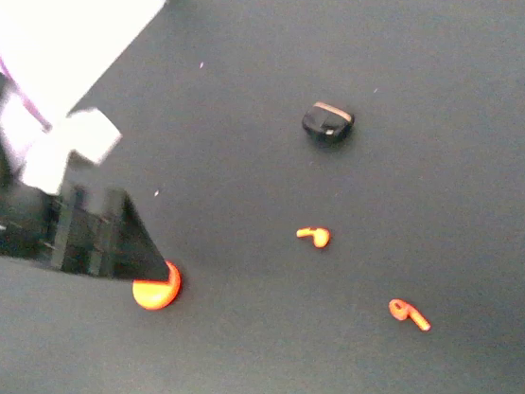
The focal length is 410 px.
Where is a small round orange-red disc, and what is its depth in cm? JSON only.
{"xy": [154, 295], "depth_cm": 39.4}
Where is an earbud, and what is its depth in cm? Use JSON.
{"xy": [319, 234], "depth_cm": 37.5}
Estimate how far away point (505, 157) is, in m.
0.365
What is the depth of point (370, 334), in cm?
32.6
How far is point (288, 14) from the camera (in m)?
0.593
